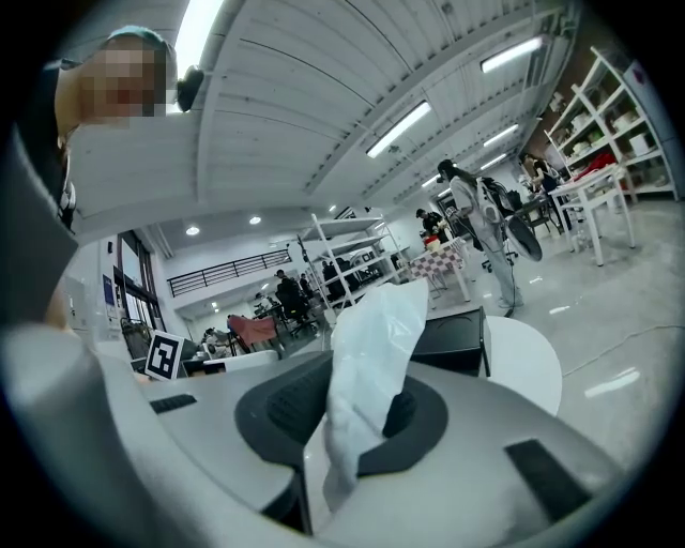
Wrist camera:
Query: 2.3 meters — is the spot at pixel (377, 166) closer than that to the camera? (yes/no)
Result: No.
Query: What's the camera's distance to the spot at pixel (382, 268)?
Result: Around 4.18 meters.
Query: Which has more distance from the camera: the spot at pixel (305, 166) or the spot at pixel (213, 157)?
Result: The spot at pixel (305, 166) is further.
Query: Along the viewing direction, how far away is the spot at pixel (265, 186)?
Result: Estimated at 2.59 meters.
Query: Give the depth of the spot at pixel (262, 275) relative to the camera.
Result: Around 7.98 meters.
